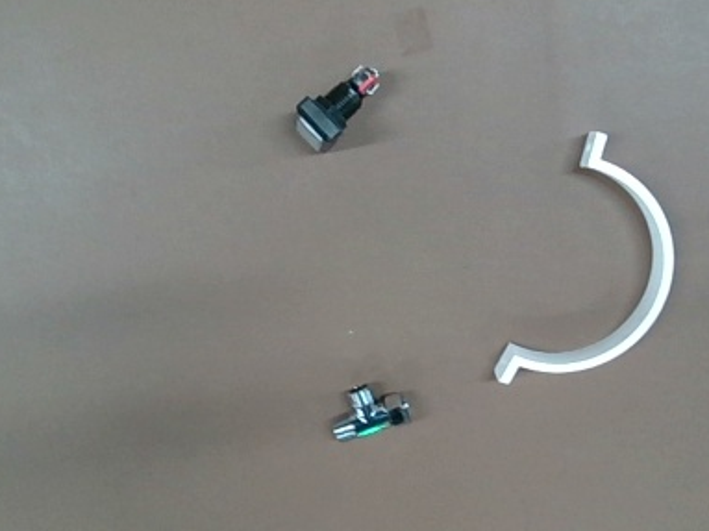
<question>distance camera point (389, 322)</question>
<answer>21.4 in</answer>
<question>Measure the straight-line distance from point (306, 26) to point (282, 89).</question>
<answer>1.8 in</answer>
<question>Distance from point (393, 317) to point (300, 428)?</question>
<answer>4.5 in</answer>
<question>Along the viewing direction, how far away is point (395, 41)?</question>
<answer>20.1 in</answer>
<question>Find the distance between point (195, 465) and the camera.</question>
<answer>22.4 in</answer>
